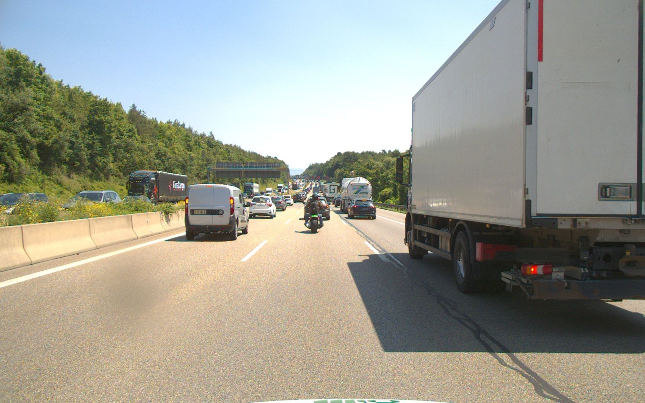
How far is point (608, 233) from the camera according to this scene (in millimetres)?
6050

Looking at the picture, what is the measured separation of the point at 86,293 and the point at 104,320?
2.18 m

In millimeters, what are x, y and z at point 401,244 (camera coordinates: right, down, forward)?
(2420, 1461, 17780)

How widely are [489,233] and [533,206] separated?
2174 millimetres

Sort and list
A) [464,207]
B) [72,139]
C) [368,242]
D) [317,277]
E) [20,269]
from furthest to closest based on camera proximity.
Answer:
[72,139] > [368,242] > [20,269] > [317,277] > [464,207]

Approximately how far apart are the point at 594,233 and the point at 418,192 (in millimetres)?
6527

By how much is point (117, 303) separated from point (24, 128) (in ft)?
216

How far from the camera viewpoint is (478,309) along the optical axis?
7.62m

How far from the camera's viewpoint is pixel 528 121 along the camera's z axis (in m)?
6.13

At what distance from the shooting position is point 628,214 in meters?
5.75

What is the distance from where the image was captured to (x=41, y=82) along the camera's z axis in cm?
7235

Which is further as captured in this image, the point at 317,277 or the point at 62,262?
the point at 62,262

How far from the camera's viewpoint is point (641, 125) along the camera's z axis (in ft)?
19.0

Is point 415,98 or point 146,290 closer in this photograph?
point 146,290

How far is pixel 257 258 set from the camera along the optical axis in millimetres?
13574

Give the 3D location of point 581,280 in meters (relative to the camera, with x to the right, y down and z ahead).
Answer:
(2.94, 0.91, 6.29)

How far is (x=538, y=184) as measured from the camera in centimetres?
587

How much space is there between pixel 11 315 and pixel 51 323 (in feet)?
2.53

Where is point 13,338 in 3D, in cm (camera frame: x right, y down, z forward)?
(-339, 144, 585)

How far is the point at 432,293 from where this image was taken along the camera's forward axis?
8833 millimetres

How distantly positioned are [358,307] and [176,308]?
2.51 metres

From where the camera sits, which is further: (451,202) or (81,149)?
(81,149)

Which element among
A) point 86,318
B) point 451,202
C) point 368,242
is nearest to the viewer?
point 86,318
